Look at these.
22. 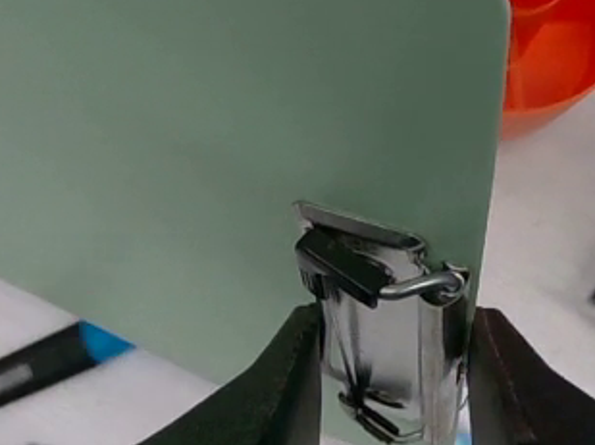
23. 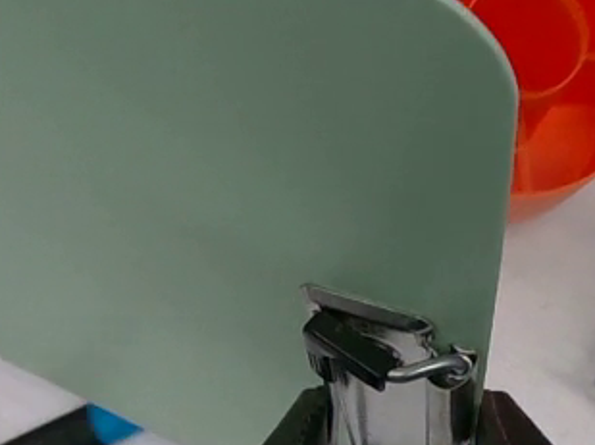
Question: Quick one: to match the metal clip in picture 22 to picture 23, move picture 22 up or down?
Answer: Down

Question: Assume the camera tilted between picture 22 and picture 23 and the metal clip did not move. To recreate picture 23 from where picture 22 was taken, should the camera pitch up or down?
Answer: Up

